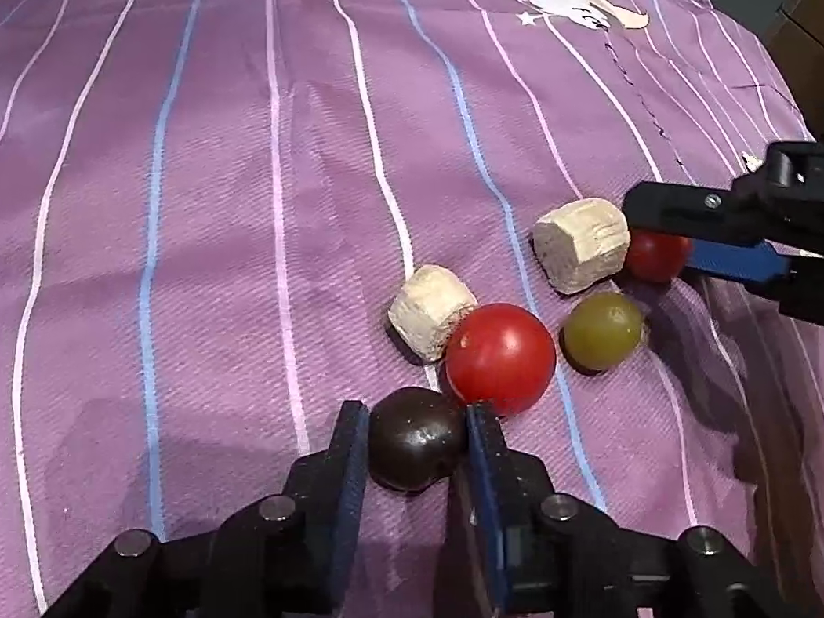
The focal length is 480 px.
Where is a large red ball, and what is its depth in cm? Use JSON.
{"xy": [500, 354], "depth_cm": 12.4}
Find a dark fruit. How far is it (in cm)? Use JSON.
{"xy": [418, 439], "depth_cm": 11.5}
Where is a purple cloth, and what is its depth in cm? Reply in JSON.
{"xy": [139, 156], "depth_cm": 15.0}
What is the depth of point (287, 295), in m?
0.142
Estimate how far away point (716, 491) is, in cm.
14.5
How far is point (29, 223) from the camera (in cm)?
12.6
